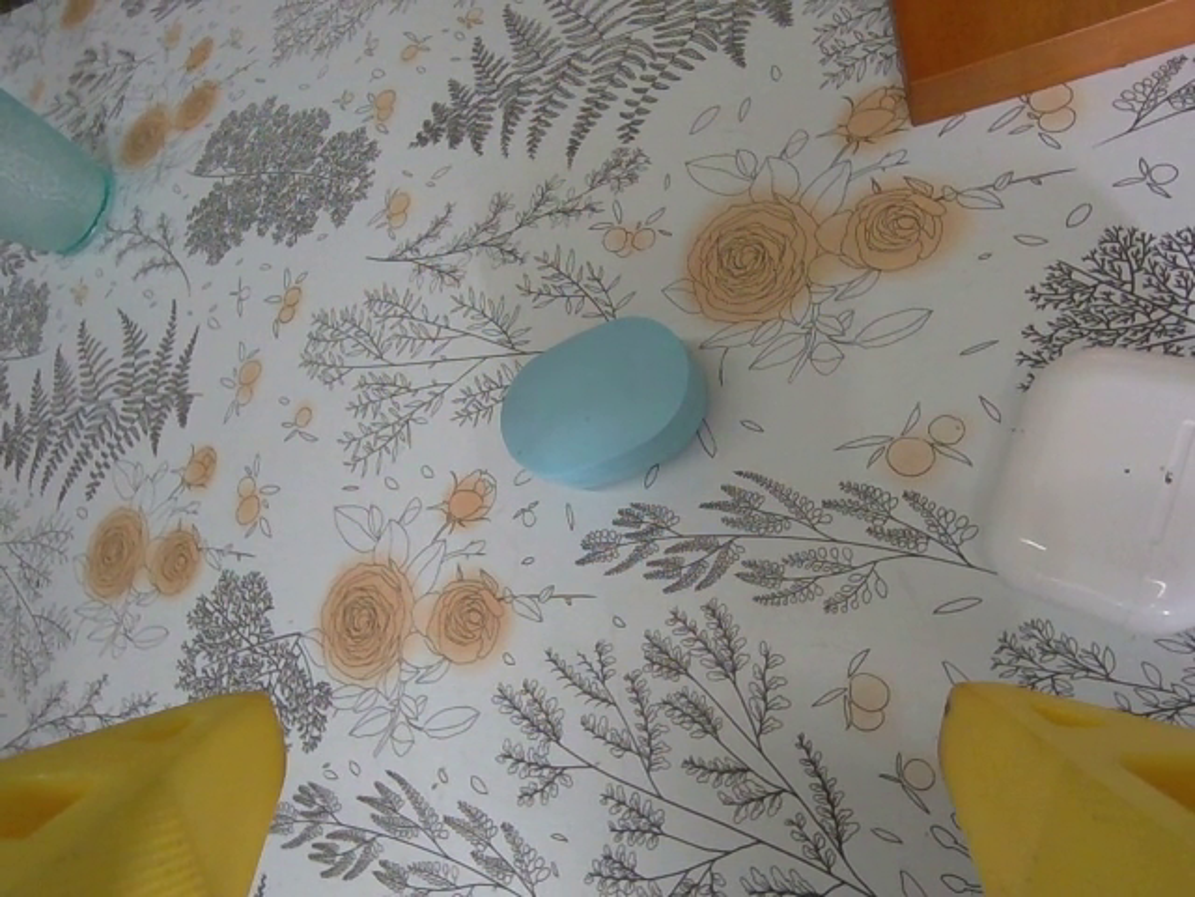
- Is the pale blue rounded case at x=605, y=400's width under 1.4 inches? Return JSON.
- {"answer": false}
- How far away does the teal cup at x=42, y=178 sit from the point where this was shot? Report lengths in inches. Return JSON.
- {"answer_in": 14.2}
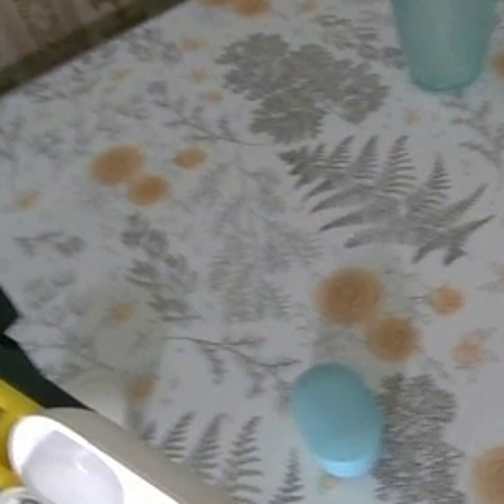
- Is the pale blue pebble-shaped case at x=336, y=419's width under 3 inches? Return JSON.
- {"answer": true}
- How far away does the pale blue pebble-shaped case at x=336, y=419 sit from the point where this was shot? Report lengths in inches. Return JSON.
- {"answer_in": 14.7}
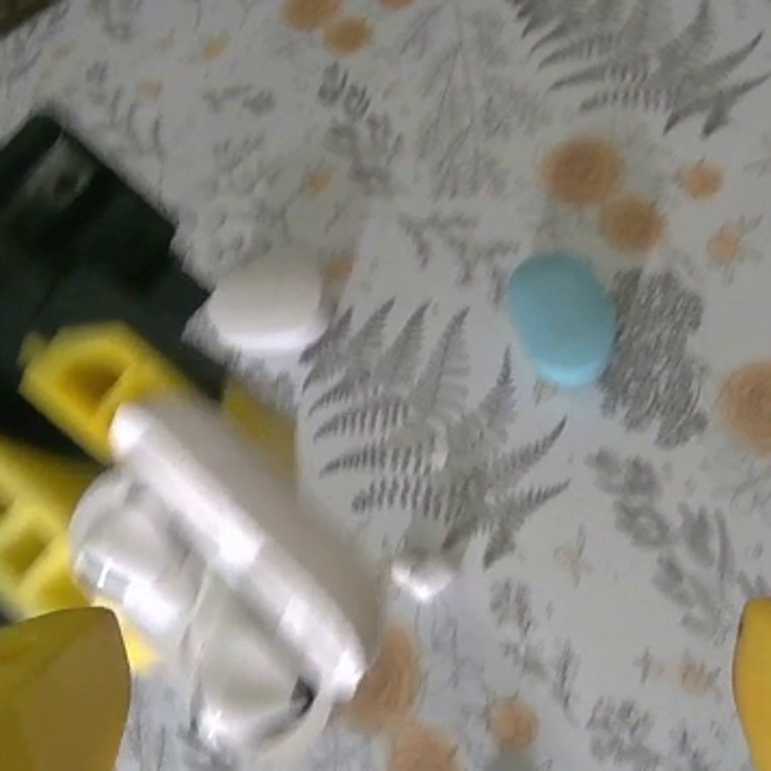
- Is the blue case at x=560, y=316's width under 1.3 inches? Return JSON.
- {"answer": false}
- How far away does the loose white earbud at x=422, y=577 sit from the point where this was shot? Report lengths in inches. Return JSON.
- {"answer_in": 13.3}
